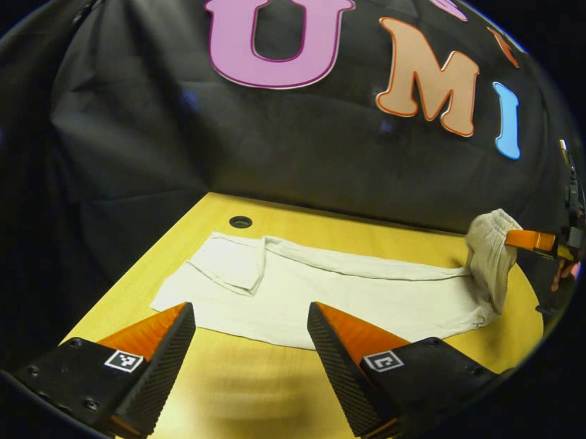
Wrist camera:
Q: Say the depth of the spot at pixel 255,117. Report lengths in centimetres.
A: 43.8 centimeters.
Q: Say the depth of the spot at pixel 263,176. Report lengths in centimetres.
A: 54.4 centimeters.
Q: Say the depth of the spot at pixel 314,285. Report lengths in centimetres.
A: 37.3 centimeters.
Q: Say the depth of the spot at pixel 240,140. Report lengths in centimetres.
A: 47.9 centimeters.
